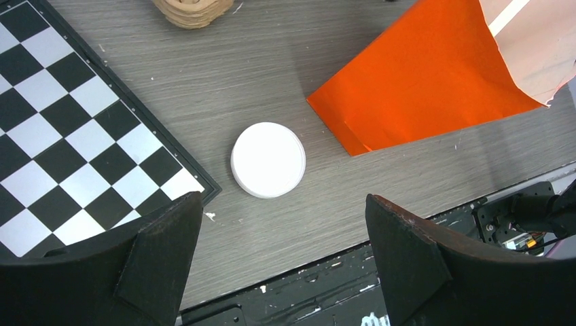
Q: What's the grasp width for the white lid near <269, 155>?
A: 0.092 metres
Q: What's the depth to the orange bag near <426, 85>?
A: It's roughly 0.257 metres from the lens.
Q: Give me the depth of the white lid near <269, 155>.
A: 0.361 metres or so.
